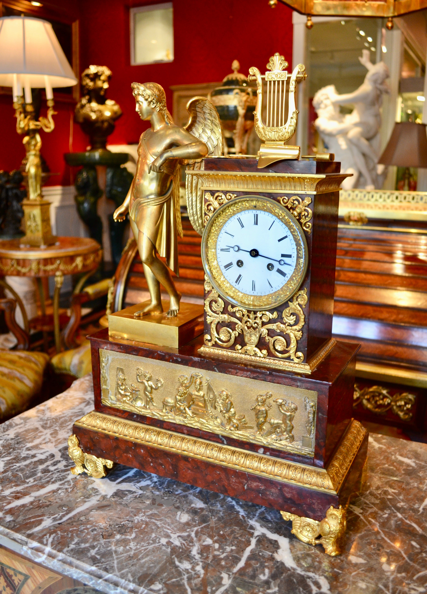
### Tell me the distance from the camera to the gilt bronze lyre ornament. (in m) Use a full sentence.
The camera is separated from the gilt bronze lyre ornament by 1.040 metres.

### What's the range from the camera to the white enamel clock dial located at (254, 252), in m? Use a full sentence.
The scene depth at the white enamel clock dial located at (254, 252) is 1.048 metres.

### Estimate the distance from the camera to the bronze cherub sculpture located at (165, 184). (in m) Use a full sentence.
The bronze cherub sculpture located at (165, 184) has a depth from the camera of 1.116 metres.

